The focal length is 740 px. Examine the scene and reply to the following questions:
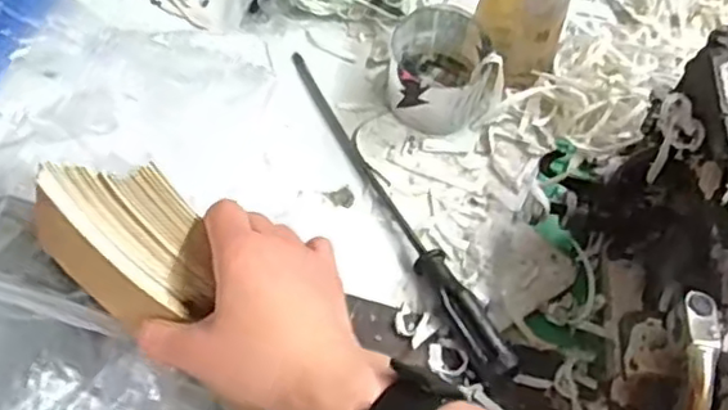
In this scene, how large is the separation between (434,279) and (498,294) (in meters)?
0.040

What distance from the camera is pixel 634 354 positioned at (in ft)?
1.170

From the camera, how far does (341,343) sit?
312mm

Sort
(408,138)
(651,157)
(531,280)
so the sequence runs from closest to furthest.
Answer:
(651,157)
(531,280)
(408,138)

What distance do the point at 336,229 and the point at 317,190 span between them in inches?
1.18

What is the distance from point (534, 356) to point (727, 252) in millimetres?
126

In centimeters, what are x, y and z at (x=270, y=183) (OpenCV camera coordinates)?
(-6.0, -1.4, 47.5)

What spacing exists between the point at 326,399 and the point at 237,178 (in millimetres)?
199

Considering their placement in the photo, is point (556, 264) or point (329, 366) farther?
point (556, 264)

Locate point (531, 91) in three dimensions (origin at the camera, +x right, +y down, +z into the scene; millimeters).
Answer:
(117, -79, 517)

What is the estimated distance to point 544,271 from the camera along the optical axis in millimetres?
454

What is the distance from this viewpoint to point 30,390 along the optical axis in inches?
14.24

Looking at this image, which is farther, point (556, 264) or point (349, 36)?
point (349, 36)

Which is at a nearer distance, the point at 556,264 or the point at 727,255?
the point at 727,255

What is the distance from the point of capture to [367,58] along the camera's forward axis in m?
0.546

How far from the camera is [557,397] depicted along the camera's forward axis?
0.417 meters

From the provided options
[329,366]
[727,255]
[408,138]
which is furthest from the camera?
[408,138]

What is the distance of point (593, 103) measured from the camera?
520 mm

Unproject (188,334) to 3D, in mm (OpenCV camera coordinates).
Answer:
(-81, 60, 342)

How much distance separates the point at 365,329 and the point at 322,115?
0.161 m

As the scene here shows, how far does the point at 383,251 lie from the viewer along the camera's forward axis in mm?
463

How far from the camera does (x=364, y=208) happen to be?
47.8cm

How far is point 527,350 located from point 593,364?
1.55 inches
